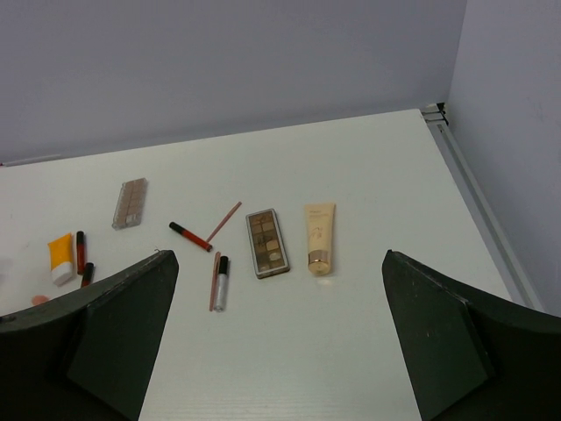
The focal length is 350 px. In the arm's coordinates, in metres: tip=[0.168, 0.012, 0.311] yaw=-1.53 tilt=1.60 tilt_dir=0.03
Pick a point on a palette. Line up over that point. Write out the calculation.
Palette: at (266, 239)
Where the gripper would land: below the image
Gap right in the image ≈ -0.079 m
Gap up in the image ≈ 0.261 m
Image right, in the arm's axes = (cos(yaw), sin(yaw)) = (cos(-1.53), sin(-1.53)) = (0.041, -0.999)
Image up, in the arm's axes = (-sin(yaw), cos(yaw)) = (0.999, 0.041)
Move = gap right × image right + gap up × image up = -0.079 × (0.041, -0.999) + 0.261 × (0.999, 0.041) = (0.258, 0.090) m
New position = tip + move = (0.168, 0.012) + (0.258, 0.090) = (0.426, 0.102) m
Length of the move = √(0.258² + 0.090²) = 0.273 m
Lined up to begin with (within 0.02 m)? 0.273 ≥ 0.02, so no
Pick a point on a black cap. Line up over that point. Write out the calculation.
Black cap: at (223, 269)
Where the gripper would land: below the image
Gap right in the image ≈ -0.145 m
Gap up in the image ≈ 0.209 m
Image right, in the arm's axes = (cos(yaw), sin(yaw)) = (cos(-1.53), sin(-1.53)) = (0.041, -0.999)
Image up, in the arm's axes = (-sin(yaw), cos(yaw)) = (0.999, 0.041)
Move = gap right × image right + gap up × image up = -0.145 × (0.041, -0.999) + 0.209 × (0.999, 0.041) = (0.203, 0.153) m
New position = tip + move = (0.168, 0.012) + (0.203, 0.153) = (0.371, 0.165) m
Length of the move = √(0.203² + 0.153²) = 0.254 m
Lined up to begin with (within 0.02 m)? 0.254 ≥ 0.02, so no
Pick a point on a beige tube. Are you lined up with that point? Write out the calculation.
Beige tube: at (318, 214)
Where the gripper would land: below the image
Gap right in the image ≈ 0.010 m
Gap up in the image ≈ 0.295 m
Image right, in the arm's axes = (cos(yaw), sin(yaw)) = (cos(-1.53), sin(-1.53)) = (0.041, -0.999)
Image up, in the arm's axes = (-sin(yaw), cos(yaw)) = (0.999, 0.041)
Move = gap right × image right + gap up × image up = 0.010 × (0.041, -0.999) + 0.295 × (0.999, 0.041) = (0.295, 0.002) m
New position = tip + move = (0.168, 0.012) + (0.295, 0.002) = (0.463, 0.014) m
Length of the move = √(0.295² + 0.002²) = 0.295 m
Lined up (within 0.02 m)? 0.295 ≥ 0.02, so no
